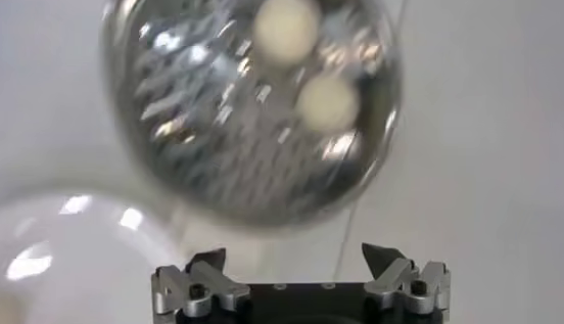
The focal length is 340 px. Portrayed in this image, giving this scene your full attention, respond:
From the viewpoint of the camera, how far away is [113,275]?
437 millimetres

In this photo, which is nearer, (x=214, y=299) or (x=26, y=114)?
(x=214, y=299)

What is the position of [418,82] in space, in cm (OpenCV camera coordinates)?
(24.9, -14.5, 61.9)

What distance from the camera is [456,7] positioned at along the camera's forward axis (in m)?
0.668

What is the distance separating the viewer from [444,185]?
2.054 feet

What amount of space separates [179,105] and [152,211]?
188 millimetres

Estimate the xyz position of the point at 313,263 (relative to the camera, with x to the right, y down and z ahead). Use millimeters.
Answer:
(52, 169, 557)

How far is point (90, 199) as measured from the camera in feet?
1.358

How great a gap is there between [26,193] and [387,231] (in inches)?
21.65

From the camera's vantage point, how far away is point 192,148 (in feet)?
1.144

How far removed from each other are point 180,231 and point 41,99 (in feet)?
0.797

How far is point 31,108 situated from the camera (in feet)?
1.363

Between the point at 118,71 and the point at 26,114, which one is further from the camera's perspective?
the point at 26,114

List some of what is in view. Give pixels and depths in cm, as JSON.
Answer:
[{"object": "steamer", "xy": [248, 103], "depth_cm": 37.6}]

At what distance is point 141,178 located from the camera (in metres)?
0.462

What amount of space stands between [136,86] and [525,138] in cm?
76.5

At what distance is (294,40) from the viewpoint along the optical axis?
1.144ft

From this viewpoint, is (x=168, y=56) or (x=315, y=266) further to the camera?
(x=315, y=266)
